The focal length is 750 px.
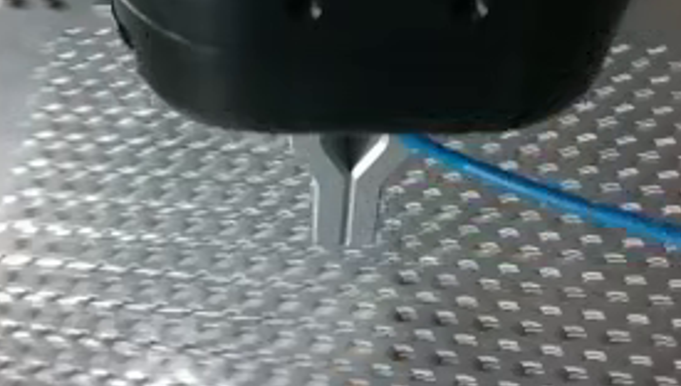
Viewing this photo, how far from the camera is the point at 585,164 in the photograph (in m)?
0.414

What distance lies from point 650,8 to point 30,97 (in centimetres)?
38.2

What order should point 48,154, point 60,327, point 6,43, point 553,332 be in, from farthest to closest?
point 6,43, point 48,154, point 60,327, point 553,332

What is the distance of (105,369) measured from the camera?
39.1 cm

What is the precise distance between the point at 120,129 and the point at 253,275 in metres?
0.131

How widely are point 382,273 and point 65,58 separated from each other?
0.256 meters

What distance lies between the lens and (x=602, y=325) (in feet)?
1.235

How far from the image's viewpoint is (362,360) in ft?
1.248

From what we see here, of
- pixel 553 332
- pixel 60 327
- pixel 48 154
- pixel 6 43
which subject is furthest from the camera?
pixel 6 43

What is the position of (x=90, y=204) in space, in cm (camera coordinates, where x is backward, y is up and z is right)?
(-43.4, -0.7, -14.7)

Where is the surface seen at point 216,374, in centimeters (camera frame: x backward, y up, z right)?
(-38.4, -9.4, -6.4)

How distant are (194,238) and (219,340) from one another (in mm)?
61

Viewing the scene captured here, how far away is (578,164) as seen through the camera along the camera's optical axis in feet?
1.361

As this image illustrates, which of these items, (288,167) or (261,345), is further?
(288,167)

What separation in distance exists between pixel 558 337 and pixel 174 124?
24.7 cm

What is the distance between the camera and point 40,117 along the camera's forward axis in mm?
465

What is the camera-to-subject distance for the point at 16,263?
0.421 meters

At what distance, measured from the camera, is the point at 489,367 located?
376 mm

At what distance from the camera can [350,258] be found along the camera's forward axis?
1.331 feet

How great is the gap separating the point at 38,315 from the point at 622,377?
30.2 centimetres

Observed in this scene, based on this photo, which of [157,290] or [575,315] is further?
[157,290]

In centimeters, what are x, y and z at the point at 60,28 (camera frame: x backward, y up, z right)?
(-49.4, 11.0, -18.7)

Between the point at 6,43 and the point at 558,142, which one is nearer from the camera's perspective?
the point at 558,142
